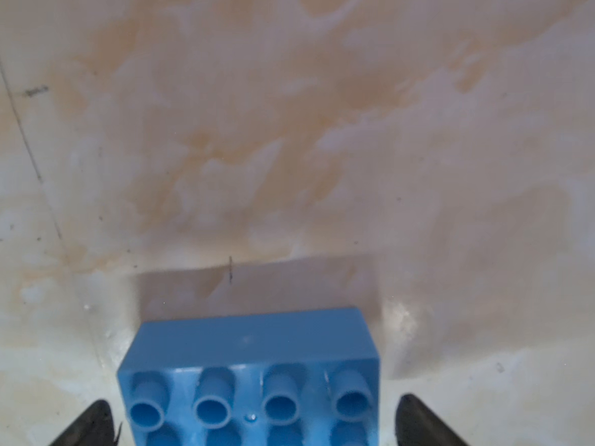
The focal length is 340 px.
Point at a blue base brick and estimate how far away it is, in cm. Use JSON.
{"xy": [242, 391], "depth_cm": 8.2}
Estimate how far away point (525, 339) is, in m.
0.10
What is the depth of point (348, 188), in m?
0.09
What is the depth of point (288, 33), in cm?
7.6
